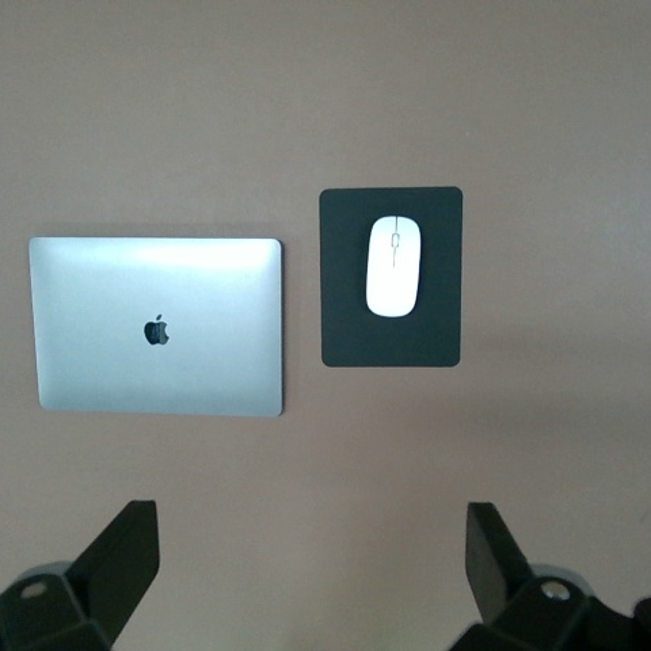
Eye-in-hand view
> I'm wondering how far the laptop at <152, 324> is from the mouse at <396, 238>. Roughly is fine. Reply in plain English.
They're about 12 in apart.
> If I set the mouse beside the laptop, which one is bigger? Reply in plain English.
In real life, the laptop.
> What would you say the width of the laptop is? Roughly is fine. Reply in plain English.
Maybe 8 in.
